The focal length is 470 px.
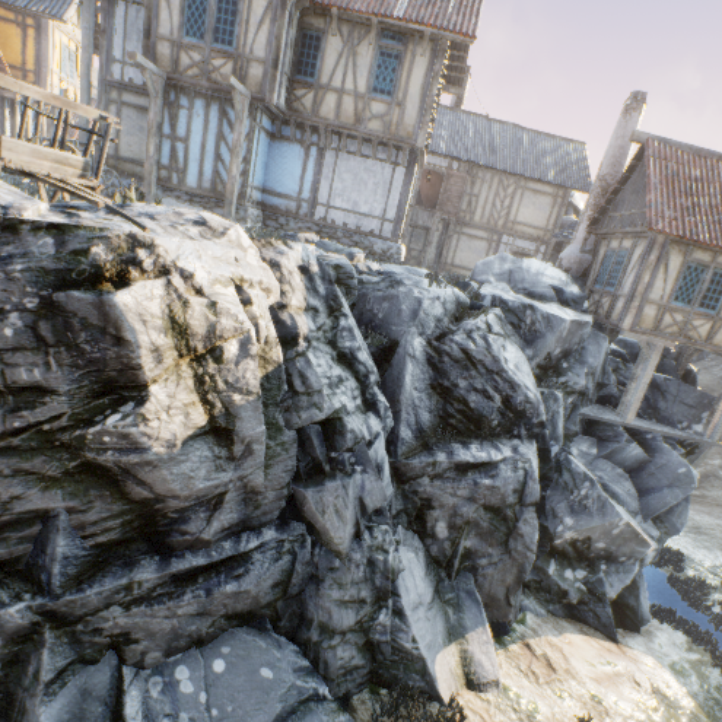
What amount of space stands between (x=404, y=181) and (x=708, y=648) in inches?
738

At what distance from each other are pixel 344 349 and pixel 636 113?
1614cm

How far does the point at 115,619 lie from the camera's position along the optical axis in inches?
249

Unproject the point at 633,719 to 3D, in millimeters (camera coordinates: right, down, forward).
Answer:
(6379, 8385, 10097)

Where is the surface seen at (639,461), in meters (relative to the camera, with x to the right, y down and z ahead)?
(9.89, 3.59, 15.94)

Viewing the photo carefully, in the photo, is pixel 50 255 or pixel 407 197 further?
pixel 407 197

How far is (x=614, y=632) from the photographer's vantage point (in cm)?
1310

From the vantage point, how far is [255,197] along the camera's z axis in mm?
16383

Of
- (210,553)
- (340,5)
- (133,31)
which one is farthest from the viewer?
(133,31)

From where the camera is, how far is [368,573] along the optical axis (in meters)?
8.31

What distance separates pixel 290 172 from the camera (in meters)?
16.6

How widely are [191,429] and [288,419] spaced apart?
1559 mm

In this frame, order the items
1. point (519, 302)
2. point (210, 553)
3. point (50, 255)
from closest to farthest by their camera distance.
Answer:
point (50, 255), point (210, 553), point (519, 302)

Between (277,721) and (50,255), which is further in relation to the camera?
(277,721)

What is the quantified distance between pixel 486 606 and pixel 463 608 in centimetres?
118

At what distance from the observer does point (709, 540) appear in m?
22.4

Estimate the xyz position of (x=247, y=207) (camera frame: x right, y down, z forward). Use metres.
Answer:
(-3.60, -4.85, 15.50)

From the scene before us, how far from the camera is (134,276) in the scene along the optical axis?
566 centimetres

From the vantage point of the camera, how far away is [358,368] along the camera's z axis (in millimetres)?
9018

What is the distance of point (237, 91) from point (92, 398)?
443 inches

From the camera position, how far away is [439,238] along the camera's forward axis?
26022 millimetres

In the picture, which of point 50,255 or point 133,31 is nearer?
point 50,255

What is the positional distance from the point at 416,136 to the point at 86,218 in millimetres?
11909
